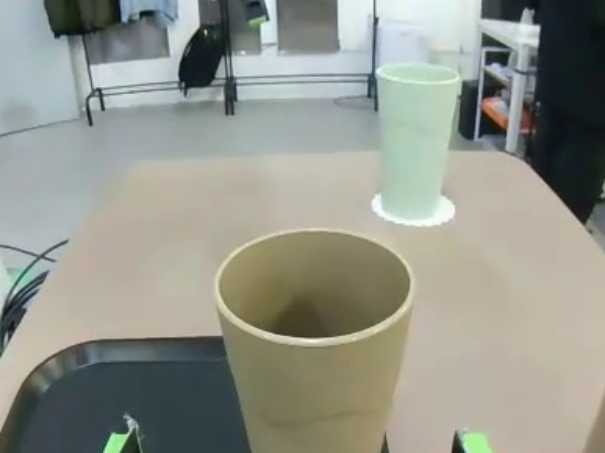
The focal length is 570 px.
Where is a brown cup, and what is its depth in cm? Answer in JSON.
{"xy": [313, 300], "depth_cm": 28.8}
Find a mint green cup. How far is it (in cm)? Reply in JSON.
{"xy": [418, 94], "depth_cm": 52.5}
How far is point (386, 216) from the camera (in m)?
0.62
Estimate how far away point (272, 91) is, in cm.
388.5
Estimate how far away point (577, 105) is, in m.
1.75
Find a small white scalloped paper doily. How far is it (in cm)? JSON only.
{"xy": [446, 210], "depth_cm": 63.1}
